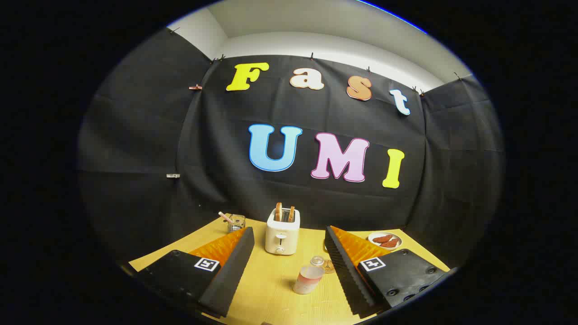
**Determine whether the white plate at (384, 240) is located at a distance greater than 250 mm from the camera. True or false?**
true

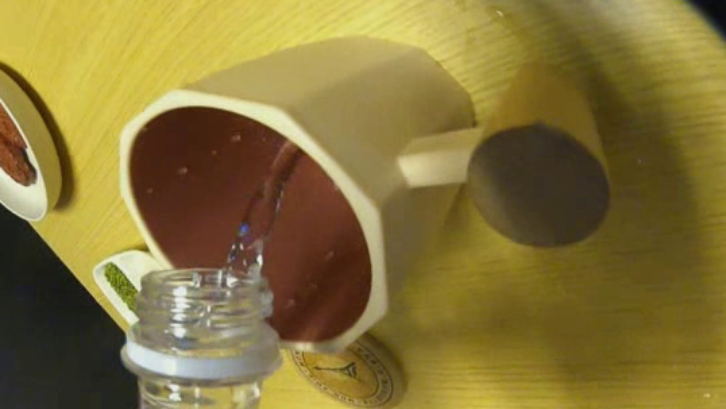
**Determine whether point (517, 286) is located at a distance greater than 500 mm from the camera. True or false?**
false

